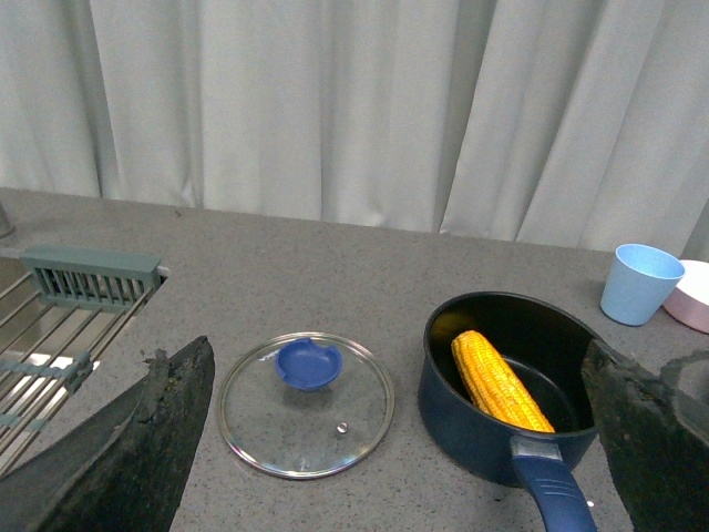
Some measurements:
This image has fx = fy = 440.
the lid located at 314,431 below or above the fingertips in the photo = below
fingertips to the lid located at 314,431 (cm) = 32.6
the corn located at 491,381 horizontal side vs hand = right
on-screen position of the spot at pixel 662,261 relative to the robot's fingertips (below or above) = above
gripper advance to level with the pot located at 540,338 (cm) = 27.8
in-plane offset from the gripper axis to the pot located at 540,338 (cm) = 18.1 to the right / 21.6 down
